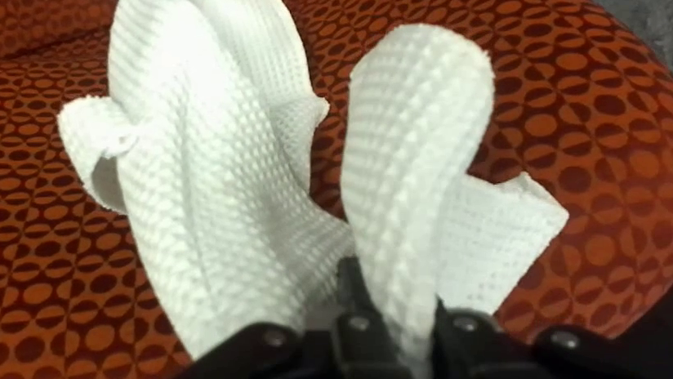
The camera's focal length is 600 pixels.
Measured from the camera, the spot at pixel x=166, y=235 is 17.0cm away.
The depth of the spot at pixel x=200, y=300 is 16.2cm.
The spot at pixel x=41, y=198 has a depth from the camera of 31.9cm.
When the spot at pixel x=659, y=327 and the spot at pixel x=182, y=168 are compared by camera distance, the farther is the spot at pixel x=659, y=327.
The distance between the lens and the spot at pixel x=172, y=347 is 24.6cm.
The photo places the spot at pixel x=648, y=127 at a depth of 27.2cm.
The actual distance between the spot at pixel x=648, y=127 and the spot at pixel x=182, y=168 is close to 20.0cm.
